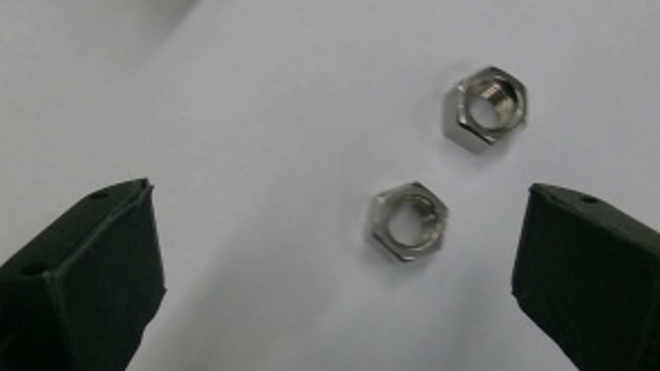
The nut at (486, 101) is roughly 1.0 in across.
